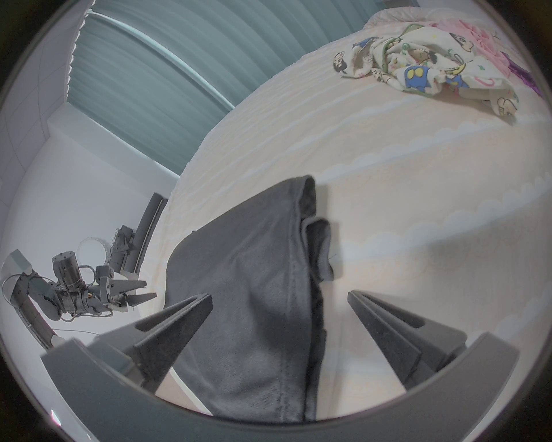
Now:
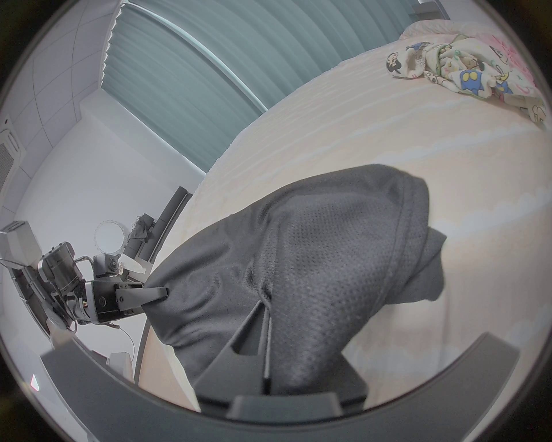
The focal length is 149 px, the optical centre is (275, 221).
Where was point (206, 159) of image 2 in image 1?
[178, 162]
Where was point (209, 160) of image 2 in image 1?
[181, 163]
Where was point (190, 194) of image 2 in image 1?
[165, 200]
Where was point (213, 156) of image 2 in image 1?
[184, 158]
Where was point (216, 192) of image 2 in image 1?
[186, 203]
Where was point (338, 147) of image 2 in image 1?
[276, 164]
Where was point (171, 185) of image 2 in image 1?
[146, 193]
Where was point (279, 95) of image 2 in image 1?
[245, 92]
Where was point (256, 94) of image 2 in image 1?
[222, 93]
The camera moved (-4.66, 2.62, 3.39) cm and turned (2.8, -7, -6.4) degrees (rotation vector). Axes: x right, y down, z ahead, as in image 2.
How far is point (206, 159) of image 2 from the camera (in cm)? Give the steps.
Match in image 1: (178, 162)
Lens distortion: too large to triangulate
Estimated depth ≈ 208.2 cm
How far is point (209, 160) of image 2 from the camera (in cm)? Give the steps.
Match in image 1: (181, 163)
Lens distortion: too large to triangulate
Estimated depth ≈ 210.0 cm
